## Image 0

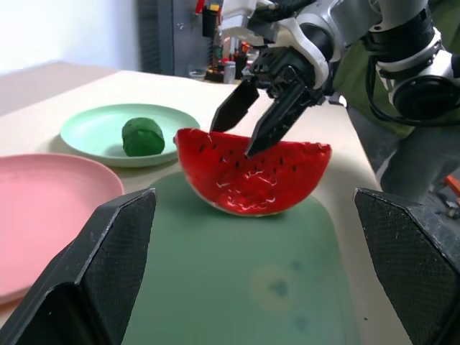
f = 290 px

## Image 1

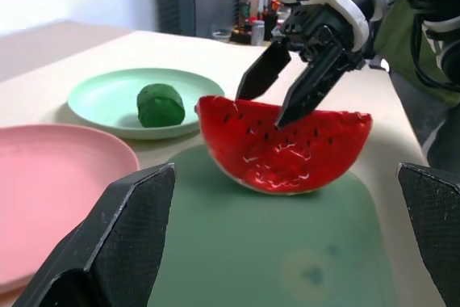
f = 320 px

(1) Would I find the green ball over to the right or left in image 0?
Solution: Left
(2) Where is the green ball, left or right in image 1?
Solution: Left
